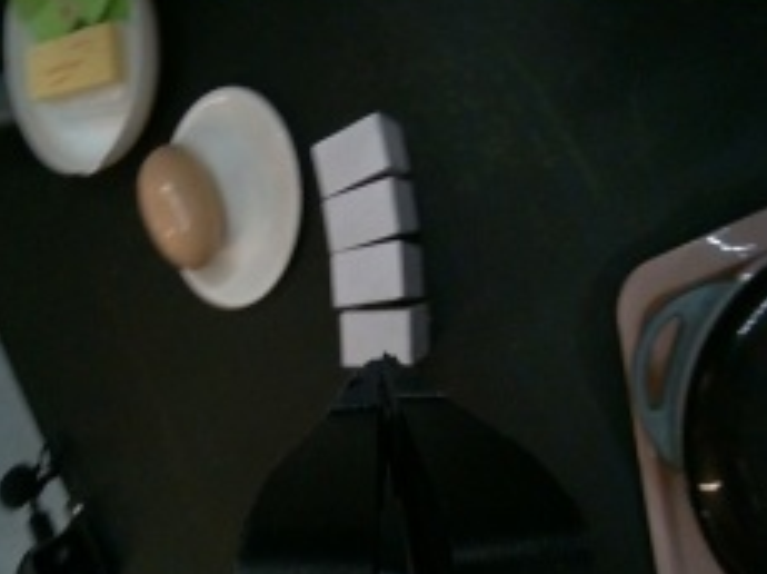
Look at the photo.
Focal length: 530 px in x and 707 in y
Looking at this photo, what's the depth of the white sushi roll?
27.2 centimeters.
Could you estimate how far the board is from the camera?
25.0 centimeters.
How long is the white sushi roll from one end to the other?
5.0 centimeters.
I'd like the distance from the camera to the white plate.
33.2 centimeters.
